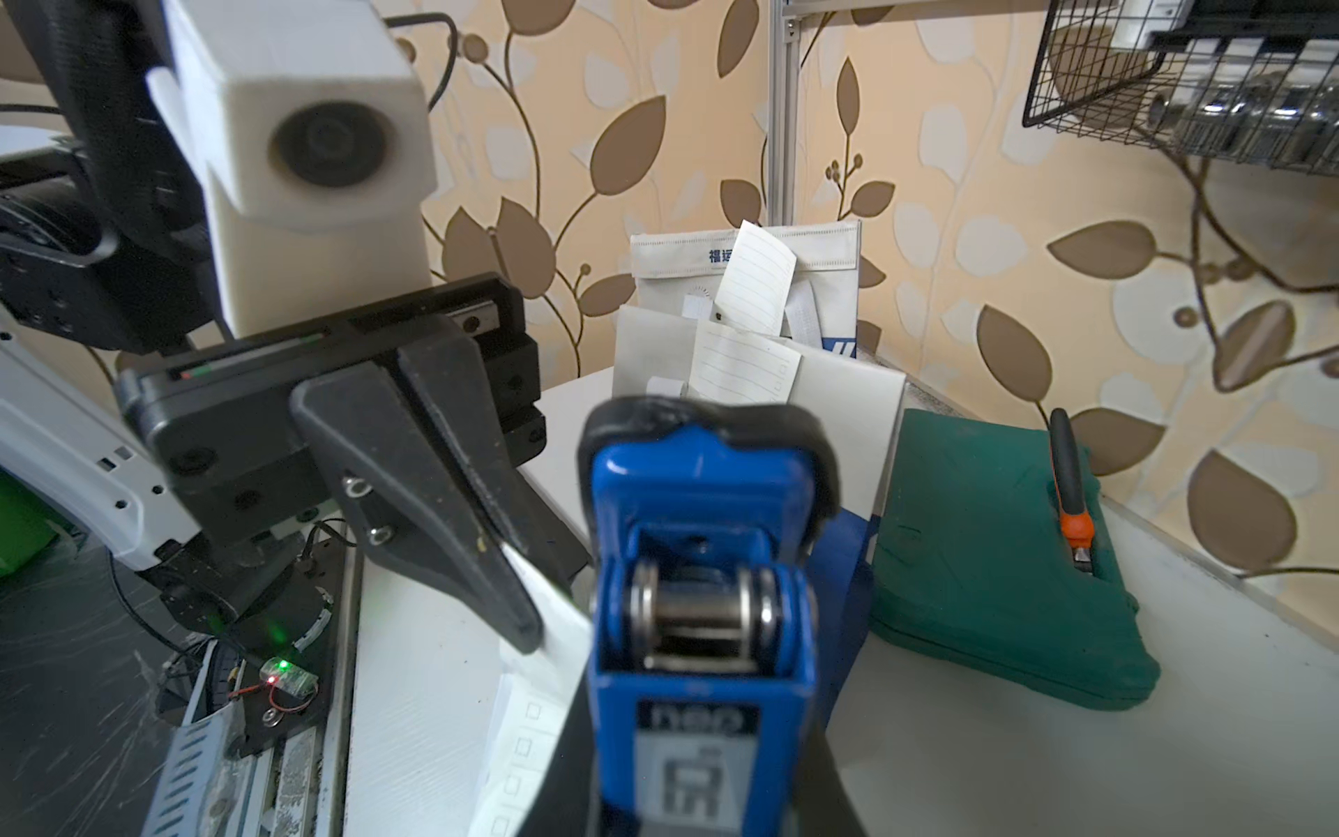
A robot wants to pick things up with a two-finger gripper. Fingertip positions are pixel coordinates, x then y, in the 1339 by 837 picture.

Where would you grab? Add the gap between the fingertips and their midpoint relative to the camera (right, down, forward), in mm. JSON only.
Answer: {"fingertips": [[1040, 477], [1088, 476]], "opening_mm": 37, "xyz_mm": [329, 54, 403]}

